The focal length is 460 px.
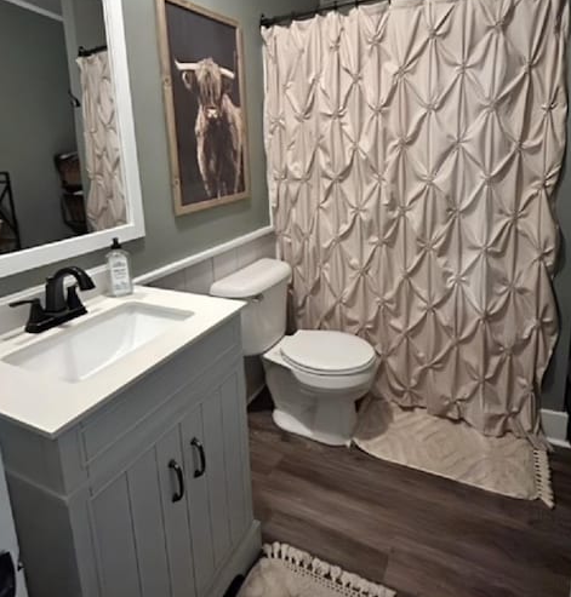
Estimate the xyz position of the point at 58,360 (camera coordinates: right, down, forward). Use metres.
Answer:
(-0.62, 0.16, 1.28)

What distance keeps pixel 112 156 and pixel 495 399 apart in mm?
1925

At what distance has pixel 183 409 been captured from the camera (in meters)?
1.20

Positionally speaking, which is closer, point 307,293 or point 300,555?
point 300,555

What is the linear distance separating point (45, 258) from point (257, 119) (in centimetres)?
132

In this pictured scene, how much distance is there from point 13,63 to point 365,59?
1.39 meters

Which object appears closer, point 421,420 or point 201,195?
point 201,195

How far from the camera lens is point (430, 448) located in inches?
83.1

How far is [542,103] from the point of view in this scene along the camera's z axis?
1.72m

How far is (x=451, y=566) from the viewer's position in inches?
62.1

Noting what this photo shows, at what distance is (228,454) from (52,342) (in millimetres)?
598

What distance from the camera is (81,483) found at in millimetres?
936

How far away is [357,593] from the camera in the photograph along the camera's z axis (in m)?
1.50

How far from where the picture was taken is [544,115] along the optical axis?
1.72m

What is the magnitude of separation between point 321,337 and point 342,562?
93 centimetres

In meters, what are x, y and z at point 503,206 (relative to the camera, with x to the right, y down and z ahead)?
(0.92, -0.39, 1.89)

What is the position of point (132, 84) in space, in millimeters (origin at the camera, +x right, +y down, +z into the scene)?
(-526, -741, 1521)

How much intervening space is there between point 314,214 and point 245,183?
382 millimetres

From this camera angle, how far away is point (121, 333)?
1.46 metres

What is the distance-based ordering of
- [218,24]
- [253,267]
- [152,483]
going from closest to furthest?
1. [152,483]
2. [218,24]
3. [253,267]

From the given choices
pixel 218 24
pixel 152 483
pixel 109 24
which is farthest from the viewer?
pixel 218 24

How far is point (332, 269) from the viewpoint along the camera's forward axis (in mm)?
2335

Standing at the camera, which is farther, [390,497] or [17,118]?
[390,497]
